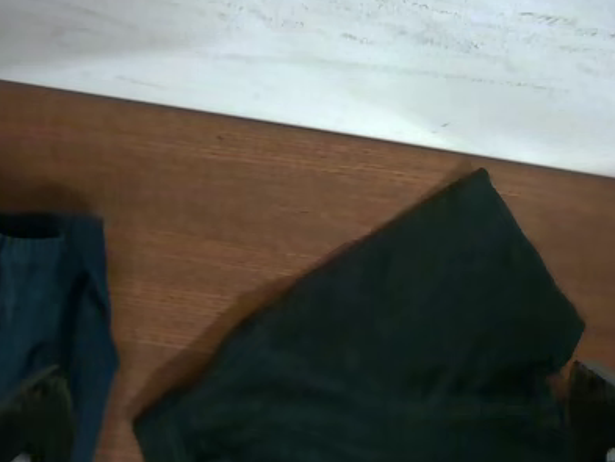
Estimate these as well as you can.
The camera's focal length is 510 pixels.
### left or right for the black fabric located at (371, 389)
Reply in plain English.
Right, as far as I can tell.

